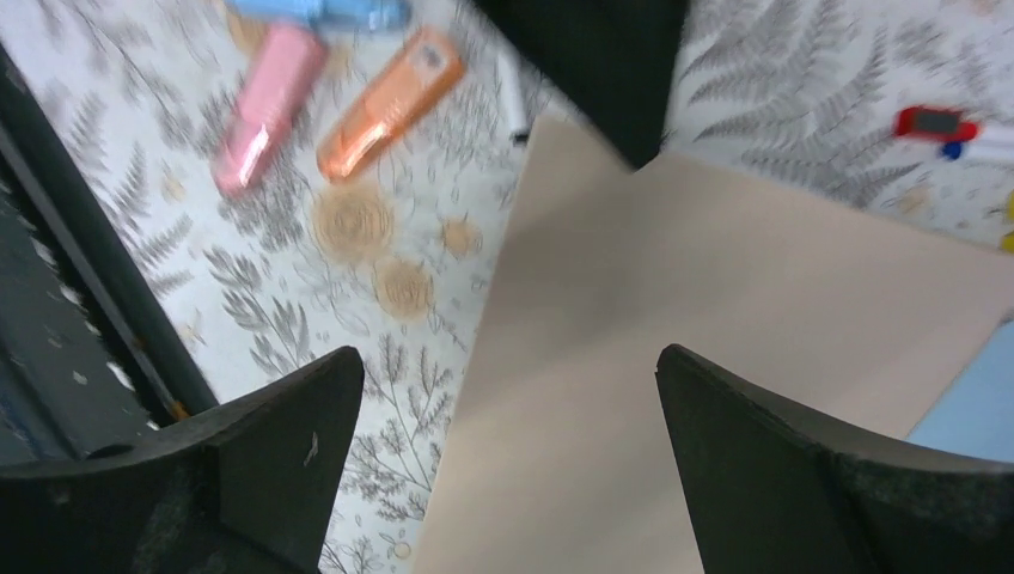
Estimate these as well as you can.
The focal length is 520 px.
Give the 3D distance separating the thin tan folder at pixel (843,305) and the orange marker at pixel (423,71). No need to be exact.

229 mm.

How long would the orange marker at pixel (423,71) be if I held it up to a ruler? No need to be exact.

86 mm.

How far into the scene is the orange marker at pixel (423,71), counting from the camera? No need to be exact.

238 mm.

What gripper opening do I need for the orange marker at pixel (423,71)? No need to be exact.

26 mm.

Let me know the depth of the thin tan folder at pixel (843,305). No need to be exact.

249 mm.

